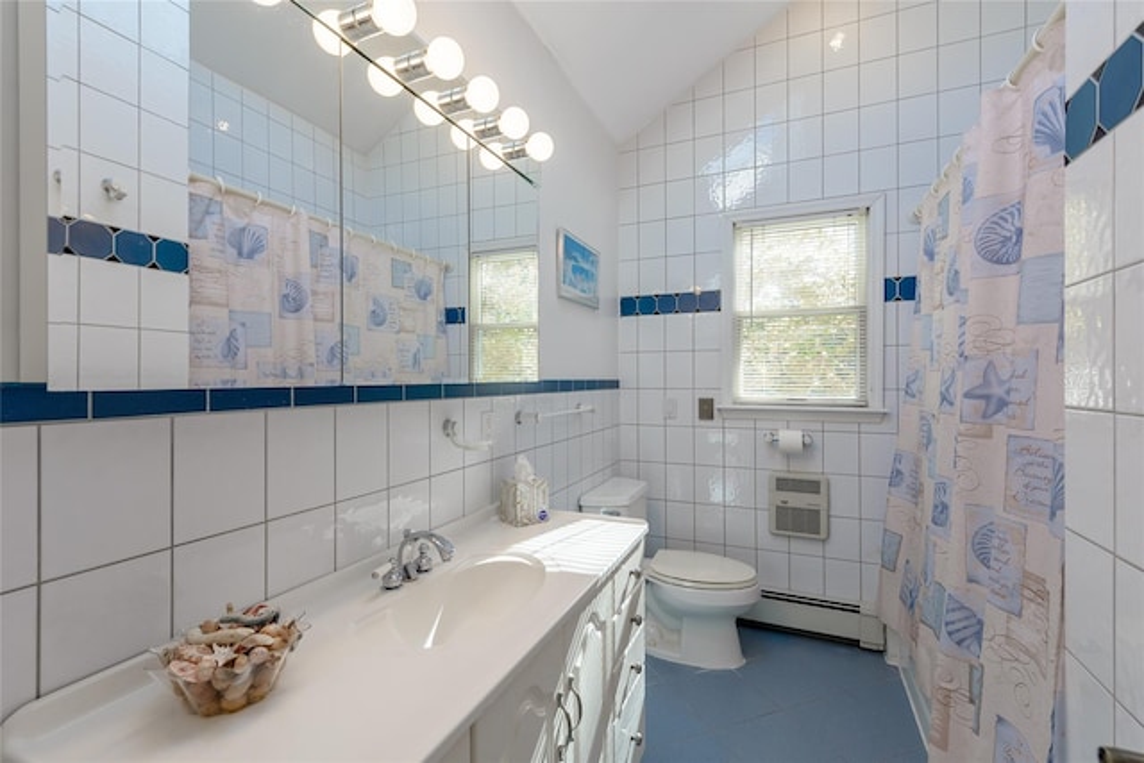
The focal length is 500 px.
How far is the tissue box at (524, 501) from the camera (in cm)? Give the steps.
Edges: (524, 479), (524, 526)
Actual span ≈ 14.4 cm
Span in the image = 526 - 479 = 47 px
Distance = focal length * actual span / span in the image = 500 * 14.4 / 47 = 153.2 cm
